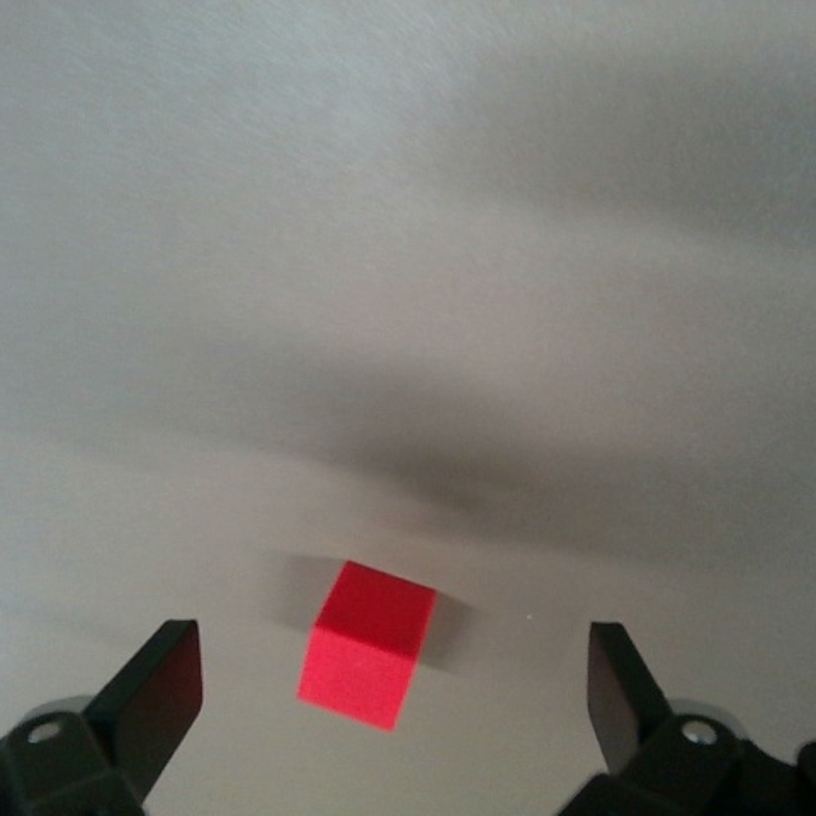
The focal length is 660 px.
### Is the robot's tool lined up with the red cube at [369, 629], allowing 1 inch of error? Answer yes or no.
Yes

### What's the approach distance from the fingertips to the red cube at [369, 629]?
Roughly 0.042 metres

